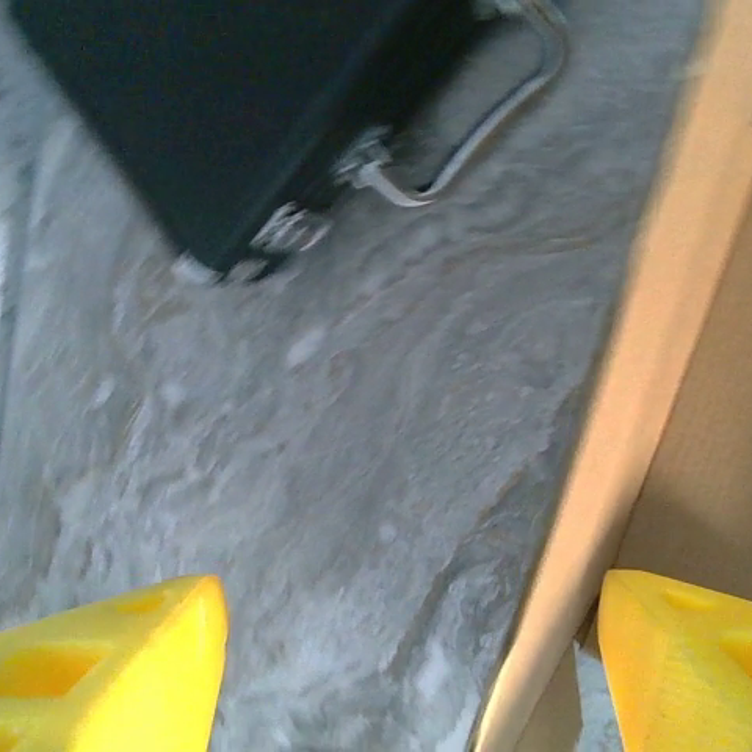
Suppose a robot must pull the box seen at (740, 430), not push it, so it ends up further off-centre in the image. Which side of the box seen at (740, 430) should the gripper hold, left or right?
right
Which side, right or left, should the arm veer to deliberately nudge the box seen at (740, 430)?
right
